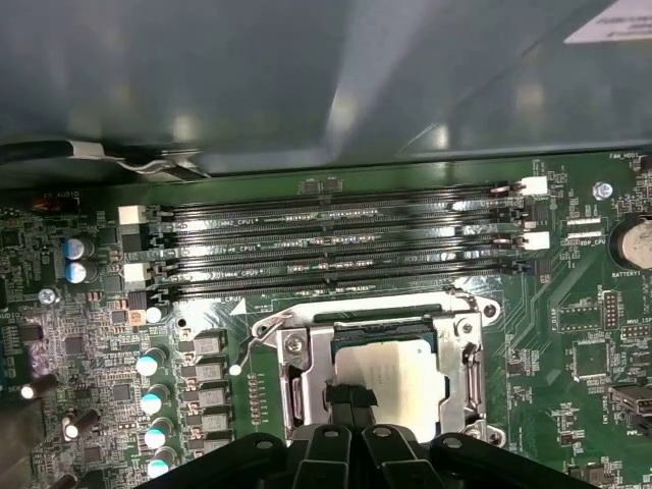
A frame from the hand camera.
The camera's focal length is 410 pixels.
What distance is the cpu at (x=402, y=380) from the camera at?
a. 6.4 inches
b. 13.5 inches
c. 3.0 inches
a
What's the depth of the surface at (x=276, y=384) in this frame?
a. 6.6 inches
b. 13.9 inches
a
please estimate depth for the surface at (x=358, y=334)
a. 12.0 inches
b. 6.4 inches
b
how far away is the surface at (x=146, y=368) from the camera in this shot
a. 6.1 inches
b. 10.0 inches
a
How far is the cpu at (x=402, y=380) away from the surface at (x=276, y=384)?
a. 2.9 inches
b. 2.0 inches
b
